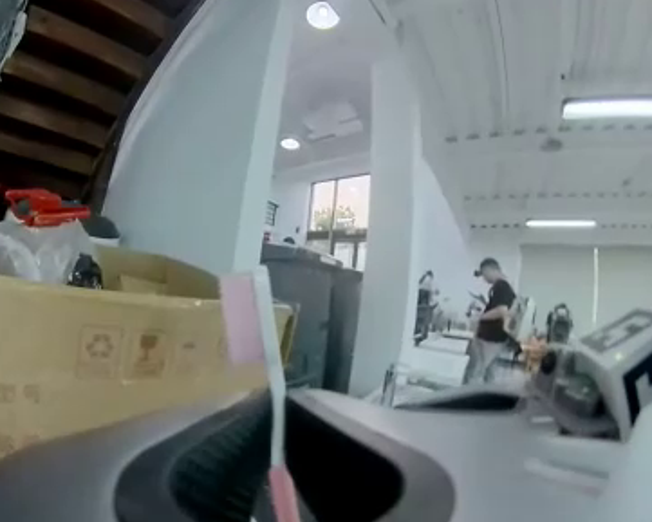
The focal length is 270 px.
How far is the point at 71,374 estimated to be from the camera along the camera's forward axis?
0.21 m

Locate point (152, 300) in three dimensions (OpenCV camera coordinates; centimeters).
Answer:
(-21.3, 5.2, 29.2)

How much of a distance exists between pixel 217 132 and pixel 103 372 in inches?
34.54

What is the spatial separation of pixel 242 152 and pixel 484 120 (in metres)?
2.70

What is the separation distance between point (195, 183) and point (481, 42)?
84.52 inches

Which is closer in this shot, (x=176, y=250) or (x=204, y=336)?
(x=204, y=336)

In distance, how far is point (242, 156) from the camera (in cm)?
75.8

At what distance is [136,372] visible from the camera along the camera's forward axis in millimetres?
280

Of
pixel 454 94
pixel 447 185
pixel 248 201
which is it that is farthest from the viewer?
pixel 447 185

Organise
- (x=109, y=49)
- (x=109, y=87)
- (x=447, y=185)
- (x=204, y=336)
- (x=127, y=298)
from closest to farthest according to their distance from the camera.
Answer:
(x=127, y=298) → (x=204, y=336) → (x=109, y=49) → (x=109, y=87) → (x=447, y=185)

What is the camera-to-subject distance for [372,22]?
128.0 centimetres

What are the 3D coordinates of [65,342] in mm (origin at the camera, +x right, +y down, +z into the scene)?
(-279, 94, 209)

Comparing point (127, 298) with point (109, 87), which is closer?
point (127, 298)

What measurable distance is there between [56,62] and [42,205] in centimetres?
151.3

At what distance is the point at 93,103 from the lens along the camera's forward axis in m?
1.11

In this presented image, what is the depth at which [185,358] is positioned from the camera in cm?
33.8

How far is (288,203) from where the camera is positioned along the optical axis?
4.64 m

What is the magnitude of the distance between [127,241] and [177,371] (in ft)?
4.17

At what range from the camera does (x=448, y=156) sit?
3169mm

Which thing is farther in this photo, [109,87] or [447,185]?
[447,185]

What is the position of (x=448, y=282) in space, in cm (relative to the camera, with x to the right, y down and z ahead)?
(243.1, 42.8, 533.1)

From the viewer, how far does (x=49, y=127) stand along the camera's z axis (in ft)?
3.42

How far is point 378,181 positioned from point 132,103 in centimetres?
160.6
